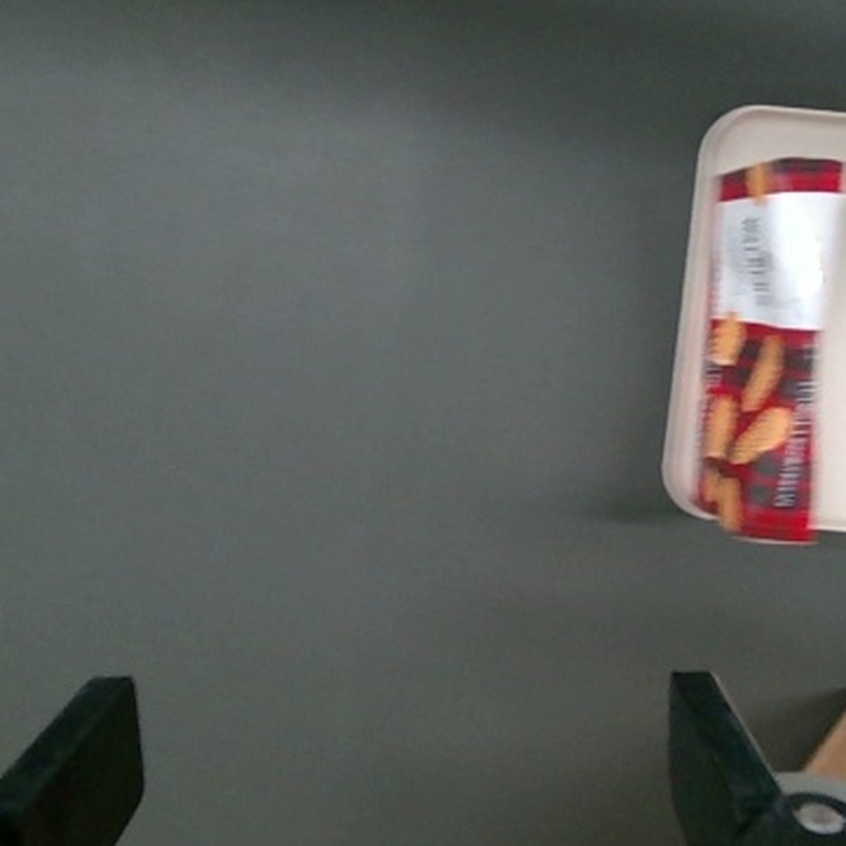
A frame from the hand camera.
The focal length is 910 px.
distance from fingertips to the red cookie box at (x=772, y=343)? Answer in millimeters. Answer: 401
